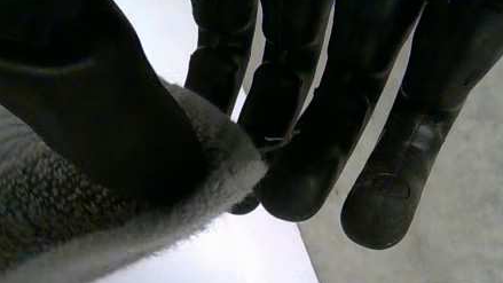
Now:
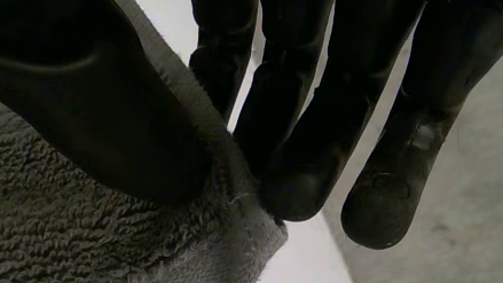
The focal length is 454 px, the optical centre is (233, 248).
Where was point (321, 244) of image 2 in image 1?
out of view
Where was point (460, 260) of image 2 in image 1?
out of view
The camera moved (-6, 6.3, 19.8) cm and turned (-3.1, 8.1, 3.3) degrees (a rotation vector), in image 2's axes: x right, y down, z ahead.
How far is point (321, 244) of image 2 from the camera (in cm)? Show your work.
Same point in image 1: out of view, so can't triangulate
Depth by eye ≈ 46.7 cm
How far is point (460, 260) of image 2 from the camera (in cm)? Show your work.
Same point in image 1: out of view, so can't triangulate
Depth by eye ≈ 45.6 cm
